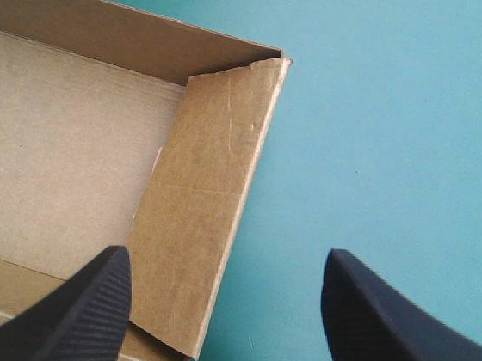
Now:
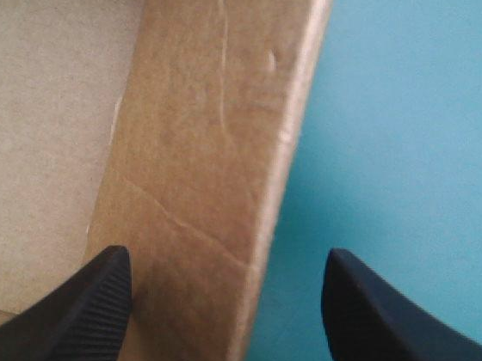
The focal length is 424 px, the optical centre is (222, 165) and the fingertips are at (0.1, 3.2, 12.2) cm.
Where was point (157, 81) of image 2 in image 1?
[190, 137]
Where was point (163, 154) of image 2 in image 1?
[194, 167]
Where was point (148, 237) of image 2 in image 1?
[185, 203]
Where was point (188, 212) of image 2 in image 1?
[210, 186]
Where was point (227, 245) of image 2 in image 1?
[231, 191]
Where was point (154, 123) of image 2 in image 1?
[188, 155]
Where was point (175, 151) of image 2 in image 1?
[202, 165]
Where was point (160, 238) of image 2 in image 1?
[193, 201]
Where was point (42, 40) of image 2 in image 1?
[114, 118]
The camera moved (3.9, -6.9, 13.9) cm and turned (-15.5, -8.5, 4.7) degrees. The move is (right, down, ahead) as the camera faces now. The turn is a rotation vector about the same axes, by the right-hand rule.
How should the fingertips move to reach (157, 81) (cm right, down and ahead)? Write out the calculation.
In image 1: (190, 137)
Lens distortion: small
With the camera's turn undone = (190, 137) rotated by (15.5, 8.5, -4.7) degrees = (246, 17)
Parallax in x = 246 - 157 = 89 px
Pixels from centre = 246 - 222 = 24 px
Depth = (focal length * move right - pixels from centre * move ahead) / parallax = (424 * 3.9 - 24 * 13.9) / 89 = (1653.6 - 333.6) / 89 = 1320 / 89 = 14.8 cm
Right of the camera = (x - centre x) * depth / focal length = (157 - 222) * 14.8 / 424 = -2.3 cm
Down from the camera = (y - centre y) * depth / focal length = (81 - 165) * 14.8 / 424 = -2.9 cm
Offset = (right, down, depth) - fingertips = (-2.3, -2.9, 14.8) - (0.1, 3.2, 12.2) = (-2.4, -6.1, 2.6) cm
Would closing now pinch that exact spot? no
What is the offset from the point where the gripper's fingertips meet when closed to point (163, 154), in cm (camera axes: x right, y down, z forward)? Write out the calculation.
In image 1: (194, 167)
Lens distortion: small
With the camera's turn undone = (194, 167) rotated by (15.5, 8.5, -4.7) degrees = (253, 49)
Parallax in y = 49 - 154 = -105 px
Pixels from centre = 49 - 165 = -116 px
Depth = (focal length * move down - pixels from centre * move ahead) / parallax = (424 * (-6.9) - (-116) * 13.9) / (-105) = (-2925.6 - (-1612.4)) / (-105) = -1313.2 / (-105) = 12.5 cm
Right of the camera = (x - centre x) * depth / focal length = (163 - 222) * 12.5 / 424 = -1.7 cm
Down from the camera = (y - centre y) * depth / focal length = (154 - 165) * 12.5 / 424 = -0.3 cm
Offset = (right, down, depth) - fingertips = (-1.7, -0.3, 12.5) - (0.1, 3.2, 12.2) = (-1.8, -3.5, 0.3) cm
Would closing now pinch that exact spot? no
